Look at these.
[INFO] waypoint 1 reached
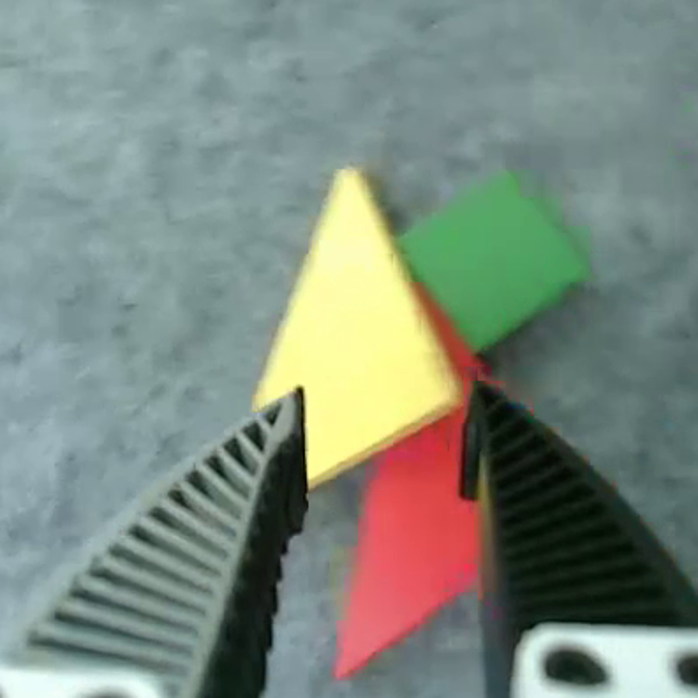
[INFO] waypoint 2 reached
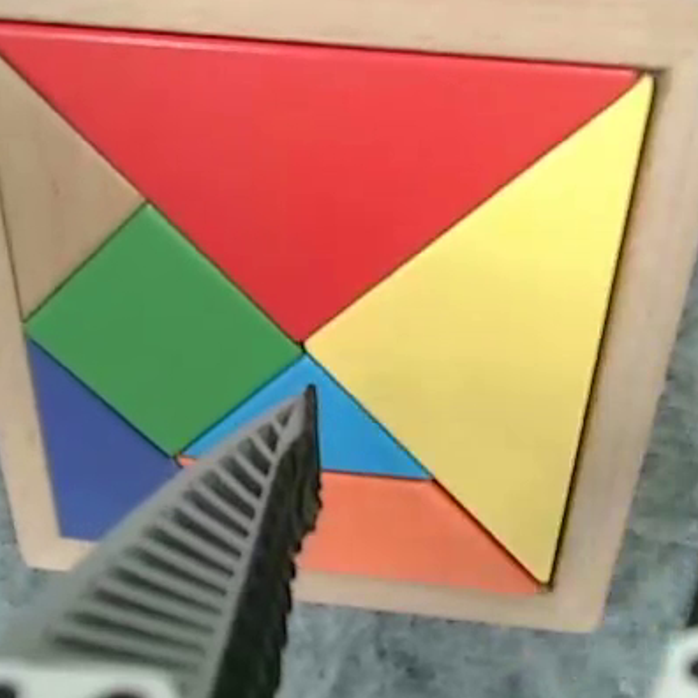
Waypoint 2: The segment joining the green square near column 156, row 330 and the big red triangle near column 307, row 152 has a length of 1.7 inches.
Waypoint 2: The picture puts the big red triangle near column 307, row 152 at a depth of 4.8 inches.
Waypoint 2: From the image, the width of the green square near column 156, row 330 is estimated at 1.4 inches.
